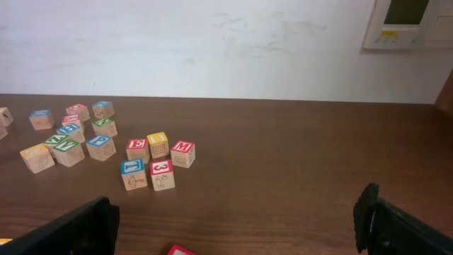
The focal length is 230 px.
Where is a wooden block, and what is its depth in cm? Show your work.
Location: (182, 149)
Endpoints: (183, 141), (183, 166)
Size in the image = 166 - 141 = 25 px
True size ≈ 4.2 cm
Distance from the camera = focal length × true size / size in the image = 230 × 4.2 / 25 = 38.6 cm
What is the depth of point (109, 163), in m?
0.381
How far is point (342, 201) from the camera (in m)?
0.320
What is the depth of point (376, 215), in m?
0.079
